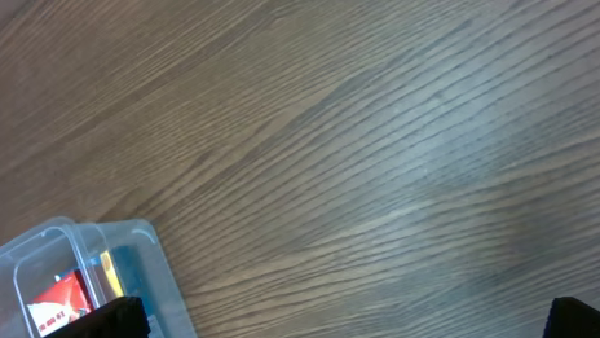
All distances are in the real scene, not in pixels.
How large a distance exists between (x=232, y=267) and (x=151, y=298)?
0.09 meters

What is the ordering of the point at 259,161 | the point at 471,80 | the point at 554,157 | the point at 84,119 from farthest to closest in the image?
the point at 84,119
the point at 259,161
the point at 471,80
the point at 554,157

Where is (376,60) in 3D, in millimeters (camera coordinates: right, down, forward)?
(67, -93, 356)

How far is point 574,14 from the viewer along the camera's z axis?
296 millimetres

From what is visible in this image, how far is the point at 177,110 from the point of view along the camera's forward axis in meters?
0.44

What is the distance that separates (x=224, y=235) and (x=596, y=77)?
13.59 inches

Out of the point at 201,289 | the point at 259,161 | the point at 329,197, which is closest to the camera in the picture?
the point at 329,197

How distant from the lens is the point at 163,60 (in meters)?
0.44

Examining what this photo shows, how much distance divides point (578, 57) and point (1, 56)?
2.015 feet

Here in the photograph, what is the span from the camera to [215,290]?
1.380 ft

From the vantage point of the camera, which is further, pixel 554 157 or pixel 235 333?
pixel 235 333

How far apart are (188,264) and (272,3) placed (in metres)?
0.27

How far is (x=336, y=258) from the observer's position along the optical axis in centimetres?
37.2

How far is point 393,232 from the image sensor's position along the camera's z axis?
1.154ft

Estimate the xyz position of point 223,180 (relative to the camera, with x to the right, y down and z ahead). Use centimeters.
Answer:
(-7.3, 1.1, 41.6)

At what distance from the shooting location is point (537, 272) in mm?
308

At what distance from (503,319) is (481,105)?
171mm

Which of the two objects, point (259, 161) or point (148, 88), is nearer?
point (259, 161)

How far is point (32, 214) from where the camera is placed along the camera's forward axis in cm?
51.5

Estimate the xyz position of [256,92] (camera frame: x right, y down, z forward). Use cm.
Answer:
(-4.0, -7.2, 40.1)

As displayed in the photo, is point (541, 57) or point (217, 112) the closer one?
point (541, 57)

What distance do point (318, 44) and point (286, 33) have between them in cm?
3.4

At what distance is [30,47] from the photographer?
51.5 cm
